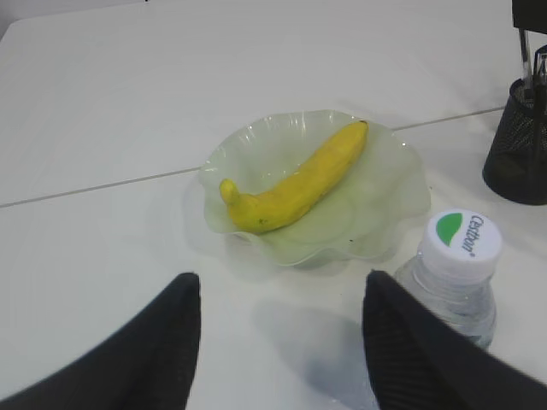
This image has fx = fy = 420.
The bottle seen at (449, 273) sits 9.4 centimeters from the gripper's fingertips.
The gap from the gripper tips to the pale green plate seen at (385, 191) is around 33.2 centimeters.
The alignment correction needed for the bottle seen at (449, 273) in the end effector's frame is 7.1 centimeters right and 2.2 centimeters down.
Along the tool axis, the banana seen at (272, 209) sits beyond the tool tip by 26.0 centimeters.
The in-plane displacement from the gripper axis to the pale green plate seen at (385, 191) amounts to 10.9 centimeters right and 7.9 centimeters down.
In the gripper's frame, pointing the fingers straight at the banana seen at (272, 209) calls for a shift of 0.6 centimeters left and 8.1 centimeters down.
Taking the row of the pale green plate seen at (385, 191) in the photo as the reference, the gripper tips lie below it.
